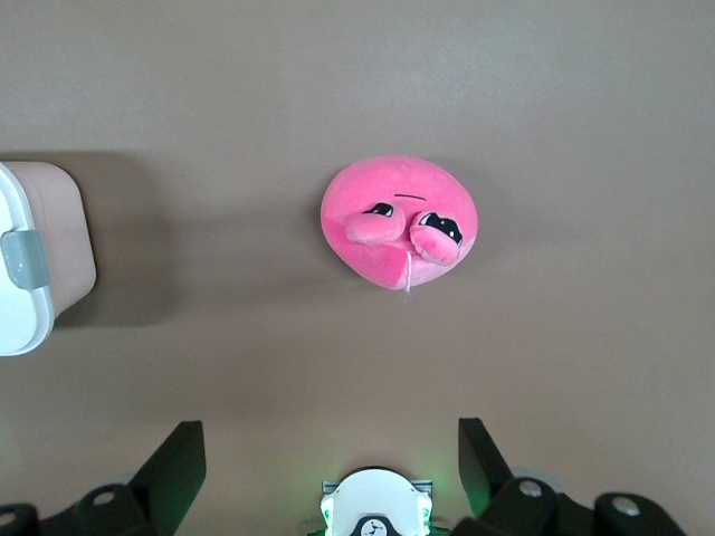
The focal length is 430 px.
Q: Camera-to-point [509, 199] range? Measure in centimeters. Number only.
A: 57.7
Q: Camera-to-point [239, 514] range? Measure in centimeters. Number only.
A: 75.8
Q: Camera-to-point [120, 144] range? Measure in centimeters. Number only.
A: 57.1
Q: Camera-to-point [152, 305] range? Measure in centimeters. Number only.
A: 64.0
